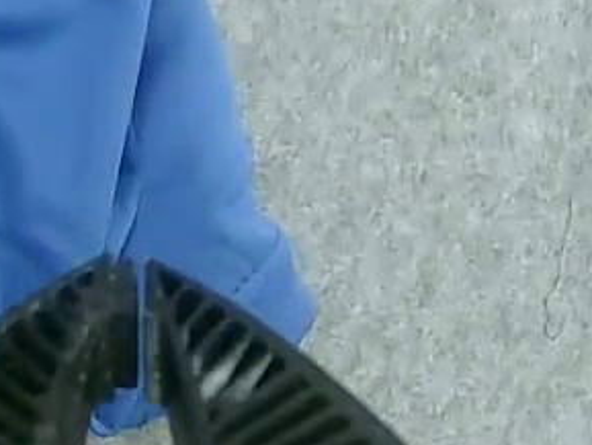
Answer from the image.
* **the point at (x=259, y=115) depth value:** 264 mm
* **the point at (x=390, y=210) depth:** 291 mm
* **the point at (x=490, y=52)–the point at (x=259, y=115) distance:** 85 mm
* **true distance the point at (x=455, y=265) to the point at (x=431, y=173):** 32 mm
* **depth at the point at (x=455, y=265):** 305 mm
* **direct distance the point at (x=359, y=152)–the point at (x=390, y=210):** 21 mm
